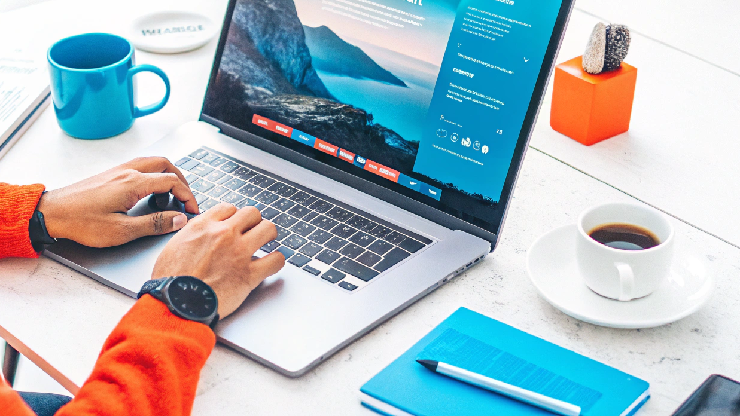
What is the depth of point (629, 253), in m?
0.81
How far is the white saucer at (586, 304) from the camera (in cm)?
82.9
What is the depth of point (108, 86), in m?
1.12
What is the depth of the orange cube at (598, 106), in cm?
110.1
